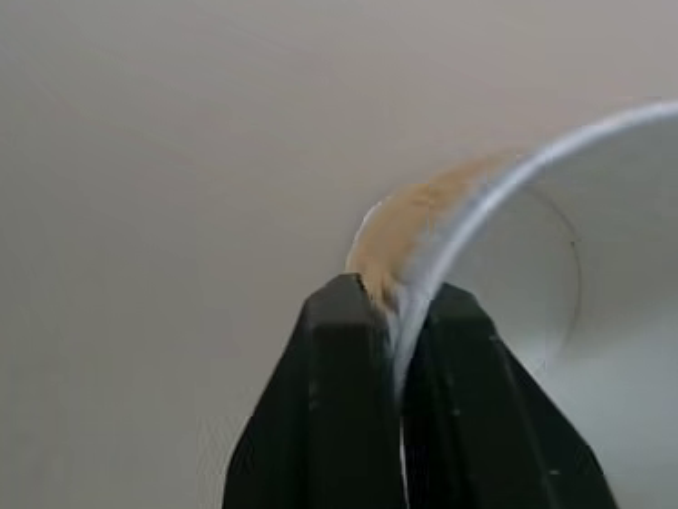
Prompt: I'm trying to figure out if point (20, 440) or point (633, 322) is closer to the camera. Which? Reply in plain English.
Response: Going with point (633, 322).

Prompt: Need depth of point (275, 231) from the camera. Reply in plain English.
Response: Around 6.8 inches.

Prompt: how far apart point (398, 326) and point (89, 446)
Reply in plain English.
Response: I get 4.7 inches.

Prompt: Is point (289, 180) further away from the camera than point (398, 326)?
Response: yes

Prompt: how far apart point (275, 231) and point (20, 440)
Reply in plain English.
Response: It's about 3.1 inches.

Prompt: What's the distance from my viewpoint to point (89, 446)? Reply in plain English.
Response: Point (89, 446) sits about 6.7 inches away.

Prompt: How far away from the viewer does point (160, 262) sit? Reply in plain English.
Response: Depth: 6.7 inches.

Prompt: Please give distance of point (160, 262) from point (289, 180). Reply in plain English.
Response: About 1.4 inches.

